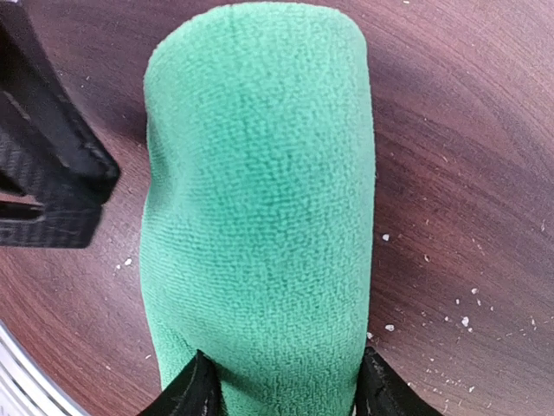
Relative move from jaws to the green towel at (258, 223)?
(A) 7 millimetres to the left, then 58 millimetres up, then 5 millimetres back (B) 7 millimetres to the left, then 58 millimetres down, then 5 millimetres back
A
